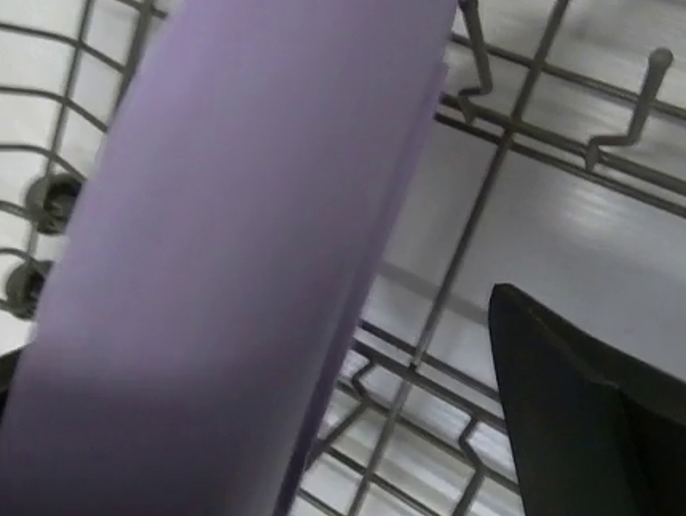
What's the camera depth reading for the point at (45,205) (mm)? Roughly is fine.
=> approximately 336 mm
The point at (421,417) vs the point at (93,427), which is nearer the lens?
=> the point at (93,427)
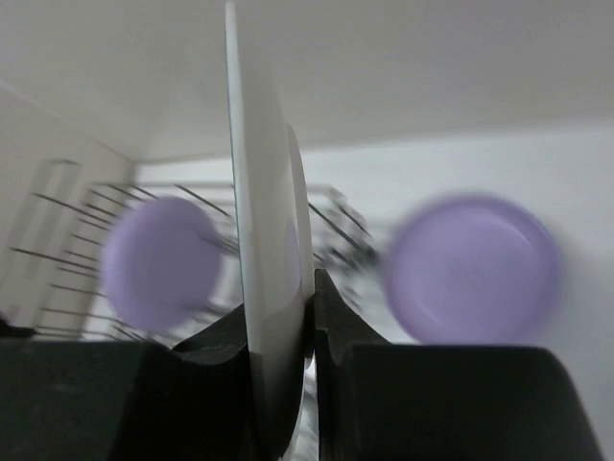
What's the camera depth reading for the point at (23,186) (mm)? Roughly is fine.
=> approximately 689 mm
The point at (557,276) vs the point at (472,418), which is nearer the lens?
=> the point at (472,418)
